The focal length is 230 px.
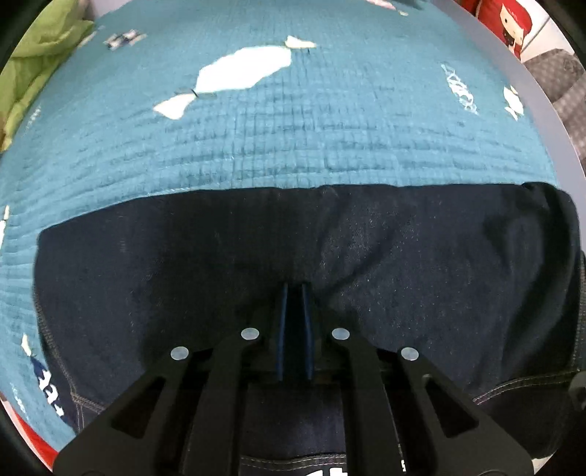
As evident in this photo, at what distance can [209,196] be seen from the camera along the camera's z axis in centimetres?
13.9

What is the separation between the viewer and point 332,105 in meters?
0.164

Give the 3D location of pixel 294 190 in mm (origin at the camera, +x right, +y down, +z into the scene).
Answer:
(0, -31, 143)

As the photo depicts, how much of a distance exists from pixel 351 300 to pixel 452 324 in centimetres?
8.4

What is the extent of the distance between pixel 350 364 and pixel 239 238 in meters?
0.095

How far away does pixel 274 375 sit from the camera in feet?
0.218

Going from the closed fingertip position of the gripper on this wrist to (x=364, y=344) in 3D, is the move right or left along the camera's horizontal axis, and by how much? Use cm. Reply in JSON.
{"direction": "right", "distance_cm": 2.7}

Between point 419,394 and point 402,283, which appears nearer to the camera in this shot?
point 419,394

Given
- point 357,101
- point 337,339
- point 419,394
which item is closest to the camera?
point 419,394

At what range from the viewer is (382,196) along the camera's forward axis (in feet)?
0.475

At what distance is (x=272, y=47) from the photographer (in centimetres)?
18.7

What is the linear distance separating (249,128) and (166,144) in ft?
0.240

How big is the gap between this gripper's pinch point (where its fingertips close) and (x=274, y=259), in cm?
2.5

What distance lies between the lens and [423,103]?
171mm

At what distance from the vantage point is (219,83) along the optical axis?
0.171 m

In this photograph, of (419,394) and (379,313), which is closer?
(419,394)

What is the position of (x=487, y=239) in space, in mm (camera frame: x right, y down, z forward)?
(163, 1, 139)

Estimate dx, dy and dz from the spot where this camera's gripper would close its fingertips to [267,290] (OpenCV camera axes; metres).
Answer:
(-0.015, -0.005, -0.004)

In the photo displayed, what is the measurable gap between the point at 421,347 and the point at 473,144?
0.203m

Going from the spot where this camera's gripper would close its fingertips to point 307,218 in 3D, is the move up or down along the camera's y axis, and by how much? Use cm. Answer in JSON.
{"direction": "up", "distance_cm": 4.7}

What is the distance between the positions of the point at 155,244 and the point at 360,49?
0.943ft

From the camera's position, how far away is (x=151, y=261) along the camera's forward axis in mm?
132

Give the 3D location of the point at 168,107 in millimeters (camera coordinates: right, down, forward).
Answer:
(-120, -126, 164)

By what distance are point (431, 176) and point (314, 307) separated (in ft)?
0.457

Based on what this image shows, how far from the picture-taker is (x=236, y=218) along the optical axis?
13.7 centimetres

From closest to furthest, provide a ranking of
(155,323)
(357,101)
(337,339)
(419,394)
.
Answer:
1. (419,394)
2. (337,339)
3. (155,323)
4. (357,101)
